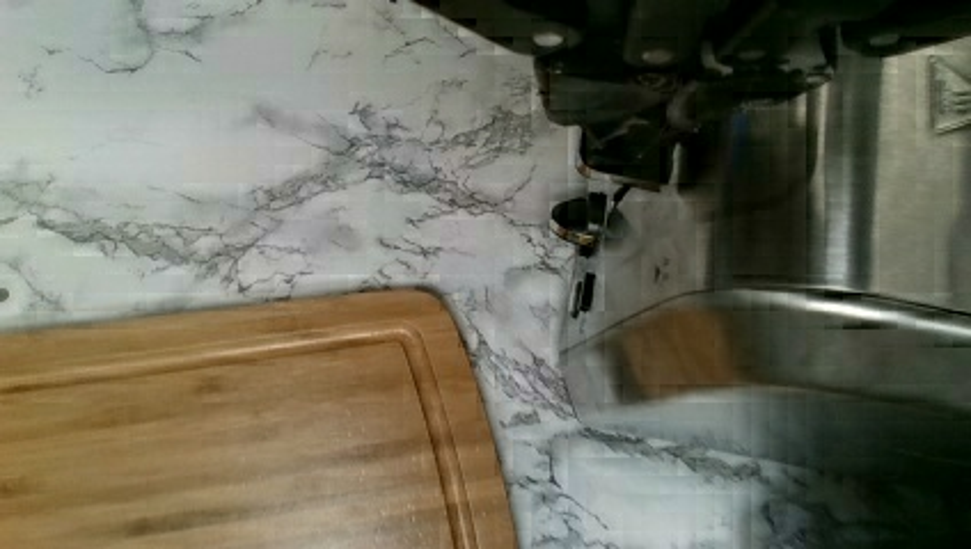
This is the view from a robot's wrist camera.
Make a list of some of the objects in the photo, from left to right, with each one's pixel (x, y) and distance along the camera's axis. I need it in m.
- wooden cutting board: [356, 419]; 0.299 m
- stainless steel sink: [798, 291]; 0.165 m

